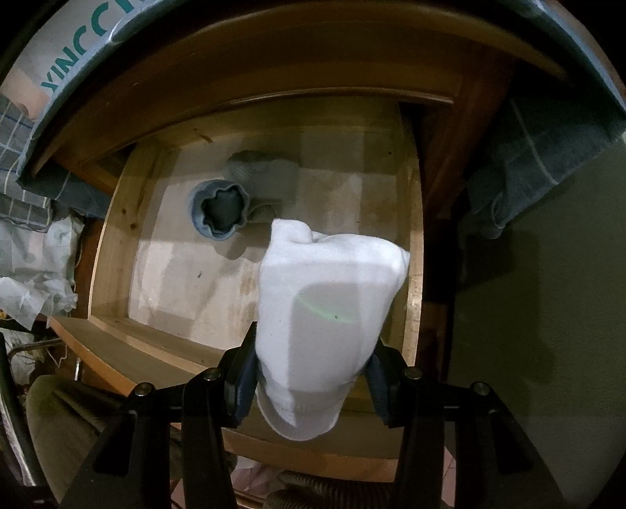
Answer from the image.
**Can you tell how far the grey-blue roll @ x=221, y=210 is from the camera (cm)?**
18.9 centimetres.

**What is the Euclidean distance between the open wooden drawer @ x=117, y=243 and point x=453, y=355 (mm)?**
513 millimetres.

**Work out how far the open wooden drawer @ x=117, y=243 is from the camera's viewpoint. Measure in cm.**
24.7 centimetres.

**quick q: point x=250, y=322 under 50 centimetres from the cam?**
Yes.

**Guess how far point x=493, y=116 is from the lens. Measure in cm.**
9.1 centimetres.

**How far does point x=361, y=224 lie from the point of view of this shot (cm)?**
23.2 centimetres.

